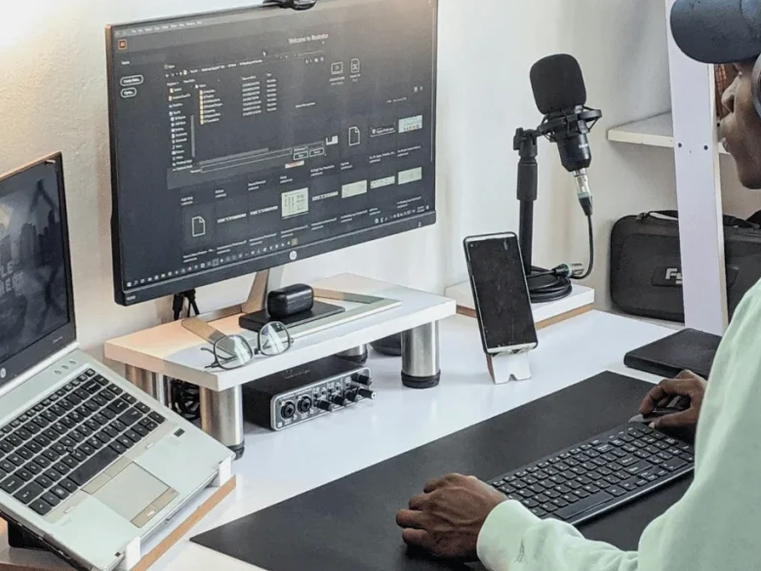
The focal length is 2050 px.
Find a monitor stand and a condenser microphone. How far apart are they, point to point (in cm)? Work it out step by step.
Monitor stand: at (274, 278), depth ≈ 287.5 cm
Condenser microphone: at (567, 117), depth ≈ 310.8 cm
Gap in the image plane ≈ 48.3 cm
Depth gap = 310.8 - 287.5 = 23.3 cm
Distance = √(gap in the image plane² + depth gap²) = √(48.3² + 23.3²) = 53.6 cm
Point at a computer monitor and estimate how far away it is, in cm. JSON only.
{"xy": [267, 137], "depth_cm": 274.7}
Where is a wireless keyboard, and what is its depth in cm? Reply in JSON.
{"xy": [598, 474], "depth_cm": 254.4}
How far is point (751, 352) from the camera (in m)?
1.994
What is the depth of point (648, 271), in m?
3.707
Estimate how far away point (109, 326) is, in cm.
279.4
